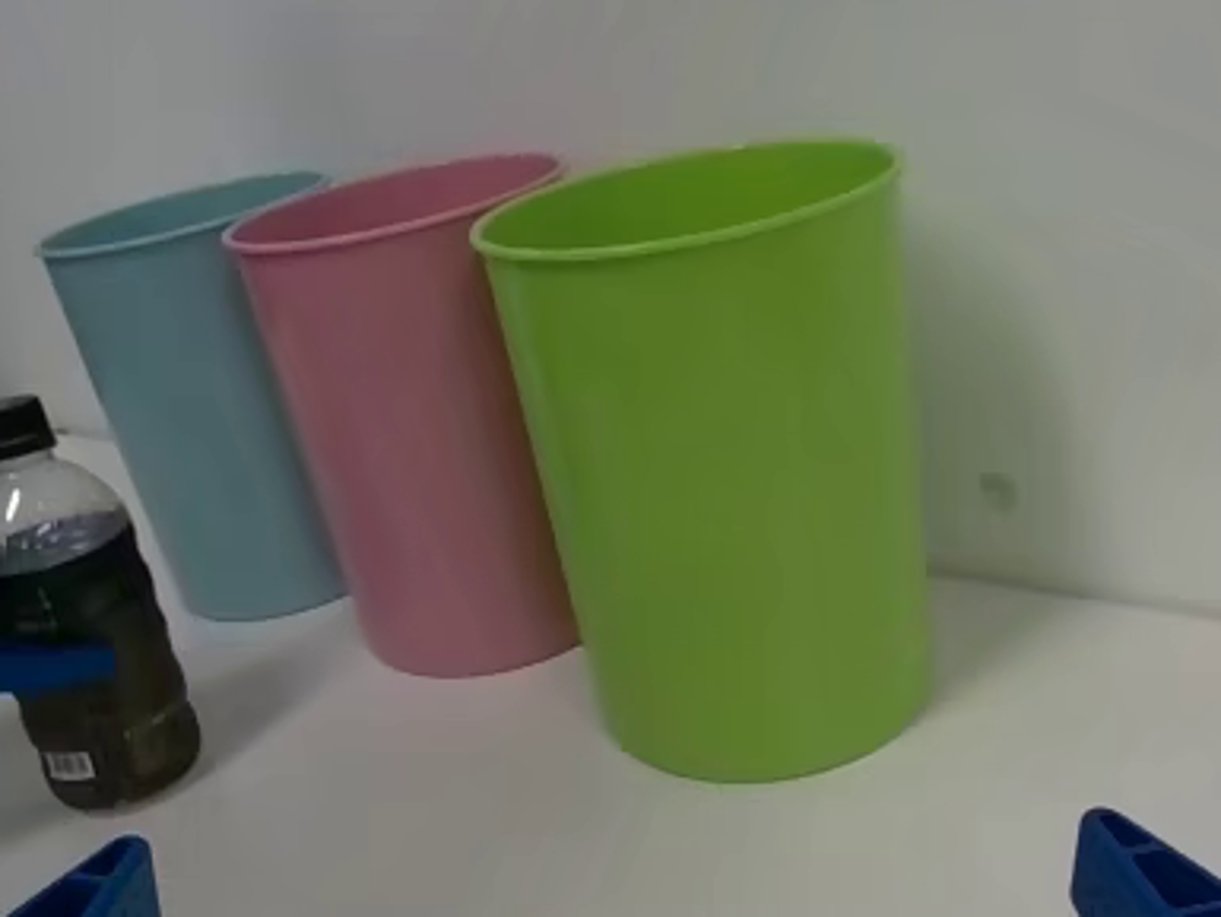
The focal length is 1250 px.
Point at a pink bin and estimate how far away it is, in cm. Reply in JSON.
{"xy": [382, 331], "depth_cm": 53.5}
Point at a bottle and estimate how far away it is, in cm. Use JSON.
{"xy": [36, 544], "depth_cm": 50.8}
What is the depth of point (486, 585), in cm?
60.1
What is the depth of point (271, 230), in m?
0.615
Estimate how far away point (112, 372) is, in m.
0.670
